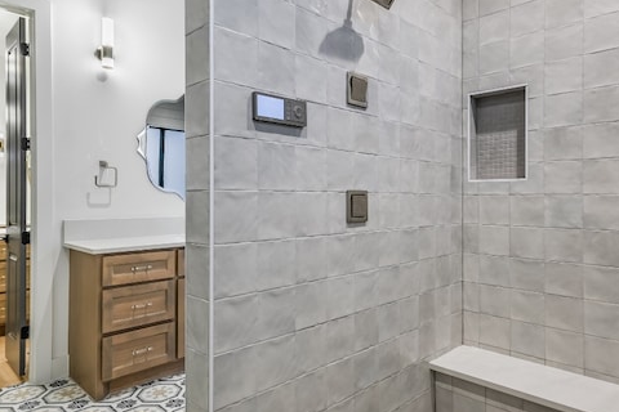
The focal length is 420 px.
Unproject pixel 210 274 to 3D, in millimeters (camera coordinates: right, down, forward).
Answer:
(-260, 183, 1105)

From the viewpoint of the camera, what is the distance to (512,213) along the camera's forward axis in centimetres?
202

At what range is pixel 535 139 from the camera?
1.95 meters

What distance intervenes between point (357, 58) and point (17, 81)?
7.98 feet

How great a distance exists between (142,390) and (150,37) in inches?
97.8

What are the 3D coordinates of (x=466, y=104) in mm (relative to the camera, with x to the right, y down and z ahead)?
(823, -530, 2172)

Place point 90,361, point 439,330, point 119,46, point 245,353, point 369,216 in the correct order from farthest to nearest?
point 119,46, point 90,361, point 439,330, point 369,216, point 245,353

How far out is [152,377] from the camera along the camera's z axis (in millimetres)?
2703

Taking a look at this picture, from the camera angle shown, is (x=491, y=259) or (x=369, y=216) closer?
(x=369, y=216)

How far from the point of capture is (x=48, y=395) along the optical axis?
249 cm

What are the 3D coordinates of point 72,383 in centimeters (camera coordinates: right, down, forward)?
(-151, 113, 268)

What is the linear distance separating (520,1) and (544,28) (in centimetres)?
20

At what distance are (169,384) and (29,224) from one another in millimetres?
1362

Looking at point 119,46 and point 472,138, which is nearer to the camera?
point 472,138

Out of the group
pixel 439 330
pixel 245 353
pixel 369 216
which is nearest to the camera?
pixel 245 353

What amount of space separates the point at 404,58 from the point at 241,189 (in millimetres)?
1042

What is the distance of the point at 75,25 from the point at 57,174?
100 cm

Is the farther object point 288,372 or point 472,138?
point 472,138

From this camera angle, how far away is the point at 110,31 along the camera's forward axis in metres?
2.89

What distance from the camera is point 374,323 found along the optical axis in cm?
164

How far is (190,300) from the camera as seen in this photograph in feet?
3.84

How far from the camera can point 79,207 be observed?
2837mm

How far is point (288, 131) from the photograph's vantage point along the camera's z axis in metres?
1.30
